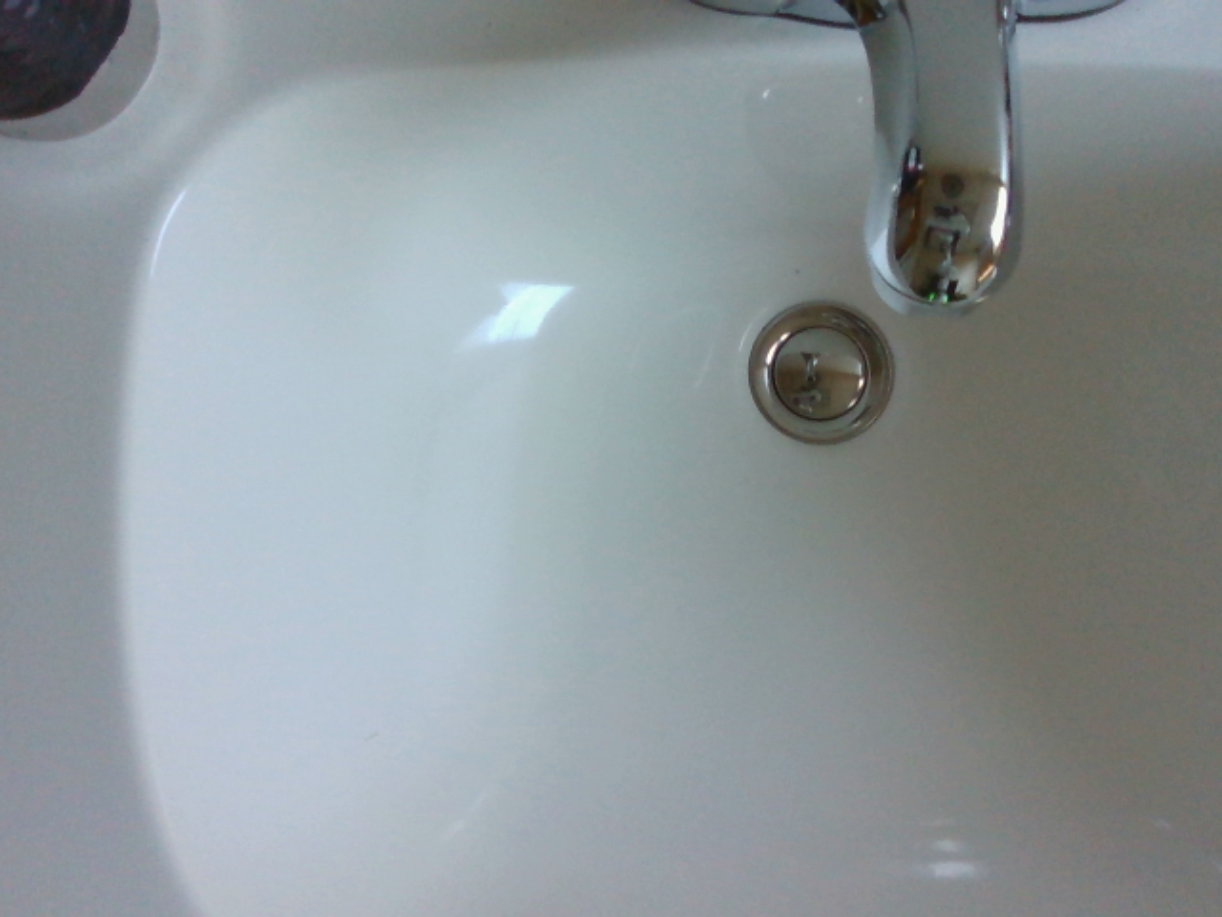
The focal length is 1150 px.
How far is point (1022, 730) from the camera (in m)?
0.437
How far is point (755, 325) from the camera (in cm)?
45.0
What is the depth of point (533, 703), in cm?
41.9
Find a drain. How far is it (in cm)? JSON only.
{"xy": [821, 362], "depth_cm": 45.4}
